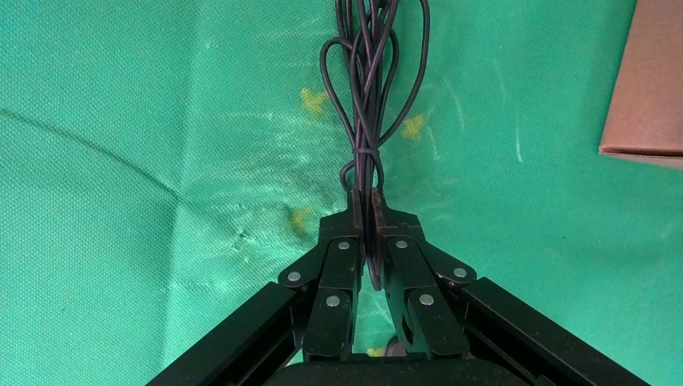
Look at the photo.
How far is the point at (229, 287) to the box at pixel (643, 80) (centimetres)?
about 25.1 cm
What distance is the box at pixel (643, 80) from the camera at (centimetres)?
about 19.7 cm
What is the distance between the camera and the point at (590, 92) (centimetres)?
about 21.0 cm
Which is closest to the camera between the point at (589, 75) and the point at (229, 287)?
the point at (229, 287)
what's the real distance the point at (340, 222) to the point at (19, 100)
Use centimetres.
about 12.9 cm
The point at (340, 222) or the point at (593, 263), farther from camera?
the point at (593, 263)
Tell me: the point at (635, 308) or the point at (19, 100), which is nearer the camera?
the point at (19, 100)
